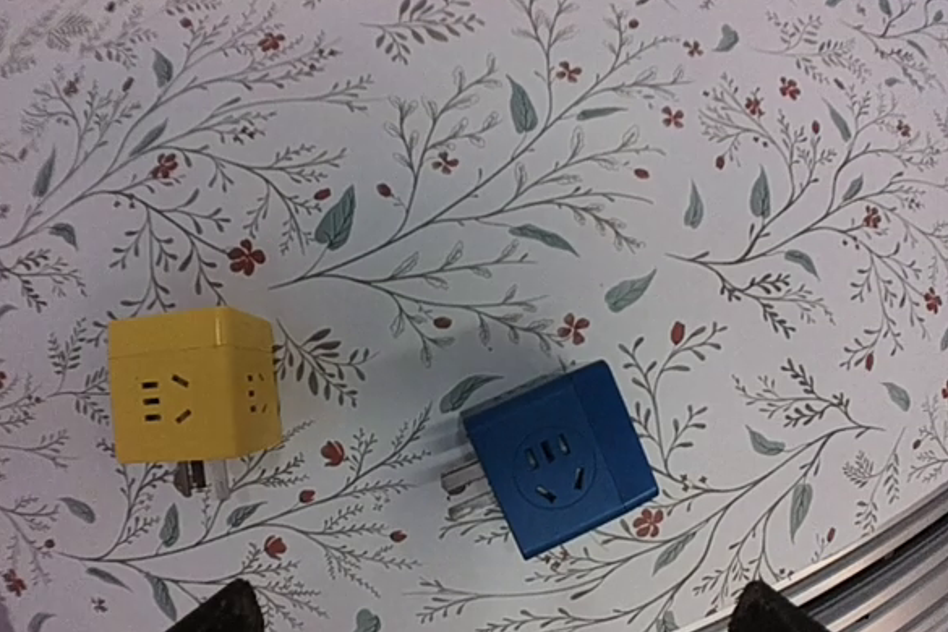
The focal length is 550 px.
With left and right reversed by mistake, which of the yellow plug at [193, 386] or the blue plug at [556, 444] would be picked as 'the one on the left'?
1: the yellow plug
2: the blue plug
-> 2: the blue plug
Which of the gripper's sides, left or right, faces the yellow plug at [193, 386] from the wrist camera's view?
1: left
2: right
-> 1: left
